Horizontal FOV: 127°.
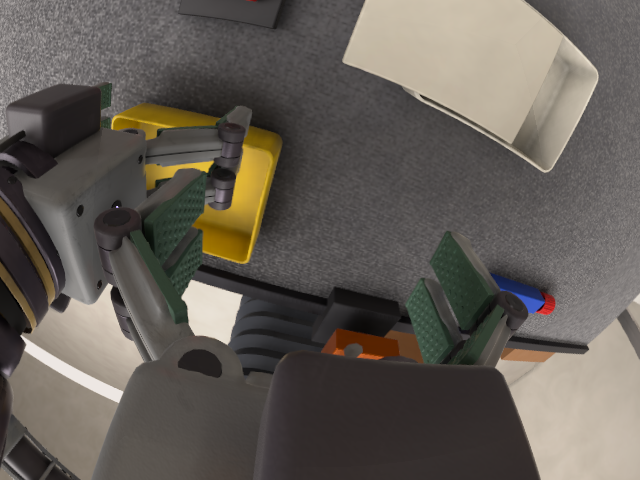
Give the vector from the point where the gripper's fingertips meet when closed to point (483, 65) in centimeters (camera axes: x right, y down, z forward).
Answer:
(11.7, -12.8, 2.1)

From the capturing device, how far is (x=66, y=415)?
3.396 meters

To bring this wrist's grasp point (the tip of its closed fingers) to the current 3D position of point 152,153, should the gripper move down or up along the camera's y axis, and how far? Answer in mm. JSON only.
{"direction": "up", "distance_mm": 44}

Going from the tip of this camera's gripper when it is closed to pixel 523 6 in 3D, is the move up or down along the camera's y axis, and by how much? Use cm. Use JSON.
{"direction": "up", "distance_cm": 17.1}

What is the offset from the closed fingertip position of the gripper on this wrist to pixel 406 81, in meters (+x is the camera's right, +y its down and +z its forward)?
(0.060, -0.112, 0.036)

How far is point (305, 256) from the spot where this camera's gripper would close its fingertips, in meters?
0.215

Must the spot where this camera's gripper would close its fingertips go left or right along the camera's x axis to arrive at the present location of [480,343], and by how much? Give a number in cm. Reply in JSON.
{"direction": "right", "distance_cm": 4.6}

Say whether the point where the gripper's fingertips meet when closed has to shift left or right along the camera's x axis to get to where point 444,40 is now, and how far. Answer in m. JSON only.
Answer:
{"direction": "right", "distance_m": 0.085}

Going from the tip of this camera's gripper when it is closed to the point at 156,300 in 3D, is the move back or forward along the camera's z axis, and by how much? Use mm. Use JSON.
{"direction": "back", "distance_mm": 81}

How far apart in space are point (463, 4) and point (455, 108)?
7.9 centimetres

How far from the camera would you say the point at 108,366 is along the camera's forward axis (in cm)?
287.6

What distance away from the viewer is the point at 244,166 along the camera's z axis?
0.910 ft

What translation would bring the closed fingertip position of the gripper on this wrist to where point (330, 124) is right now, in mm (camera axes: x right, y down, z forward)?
(10, -109, 115)

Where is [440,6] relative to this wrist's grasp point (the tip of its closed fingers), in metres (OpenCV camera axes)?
(0.080, -0.158, 0.000)

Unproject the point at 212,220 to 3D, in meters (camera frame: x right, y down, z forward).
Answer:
(-0.125, -0.023, 0.319)

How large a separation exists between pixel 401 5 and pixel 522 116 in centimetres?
12.6

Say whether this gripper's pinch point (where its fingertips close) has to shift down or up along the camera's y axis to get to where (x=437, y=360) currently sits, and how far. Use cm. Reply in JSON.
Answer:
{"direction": "down", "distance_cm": 5.0}

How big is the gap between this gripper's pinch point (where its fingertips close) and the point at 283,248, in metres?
0.212

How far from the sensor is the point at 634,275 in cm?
35.3

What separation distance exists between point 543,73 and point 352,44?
0.152m
